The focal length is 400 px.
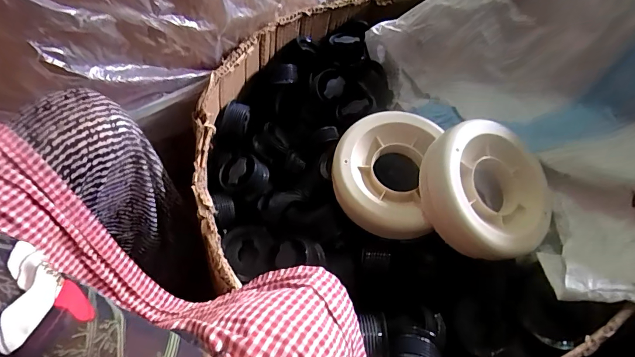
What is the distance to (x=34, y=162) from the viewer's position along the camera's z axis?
0.326 meters

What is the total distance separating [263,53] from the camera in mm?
660

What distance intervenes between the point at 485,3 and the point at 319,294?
0.541 metres

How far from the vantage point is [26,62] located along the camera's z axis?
0.445 m

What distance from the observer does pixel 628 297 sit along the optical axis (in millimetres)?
360

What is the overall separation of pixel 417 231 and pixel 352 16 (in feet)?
1.454

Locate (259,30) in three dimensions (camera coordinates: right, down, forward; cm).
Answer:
(-9.2, -23.2, 62.7)

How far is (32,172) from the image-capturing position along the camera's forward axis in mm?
324

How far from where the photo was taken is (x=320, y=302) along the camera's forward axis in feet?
0.949

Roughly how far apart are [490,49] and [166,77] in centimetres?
48.9

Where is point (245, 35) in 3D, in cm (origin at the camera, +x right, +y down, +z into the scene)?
(-11.2, -22.3, 62.1)

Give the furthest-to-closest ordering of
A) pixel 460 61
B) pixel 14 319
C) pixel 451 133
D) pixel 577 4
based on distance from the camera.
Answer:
pixel 460 61 → pixel 577 4 → pixel 451 133 → pixel 14 319

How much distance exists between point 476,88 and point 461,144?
226 millimetres

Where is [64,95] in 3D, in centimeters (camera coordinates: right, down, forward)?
(-23.0, -7.5, 36.3)

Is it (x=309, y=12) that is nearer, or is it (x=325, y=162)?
(x=325, y=162)

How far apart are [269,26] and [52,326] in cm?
55.2

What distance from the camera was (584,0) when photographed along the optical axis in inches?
20.82

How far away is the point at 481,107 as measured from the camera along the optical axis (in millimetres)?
590

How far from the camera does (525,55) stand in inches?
23.00

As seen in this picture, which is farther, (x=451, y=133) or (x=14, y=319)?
(x=451, y=133)

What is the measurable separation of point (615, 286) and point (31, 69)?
643 mm

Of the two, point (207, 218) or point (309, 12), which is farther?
point (309, 12)

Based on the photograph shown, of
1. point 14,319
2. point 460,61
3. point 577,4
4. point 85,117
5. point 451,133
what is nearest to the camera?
point 14,319
